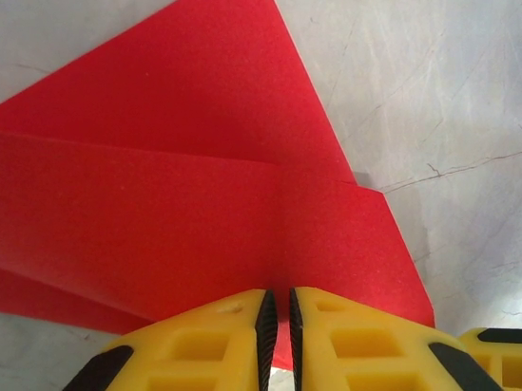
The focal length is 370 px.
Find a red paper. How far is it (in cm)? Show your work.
Pixel: (167, 176)
Opposite edges: (24, 314), (336, 143)
Size in pixels = sqrt((336 - 24)^2 + (314 - 143)^2) = 356 px
Physical size ≈ 6.9 cm
Depth = focal length * physical size / size in pixels = 370 * 6.9 / 356 = 7.2 cm
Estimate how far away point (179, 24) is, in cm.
6.3
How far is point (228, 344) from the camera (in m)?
0.064
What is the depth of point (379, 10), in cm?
8.6
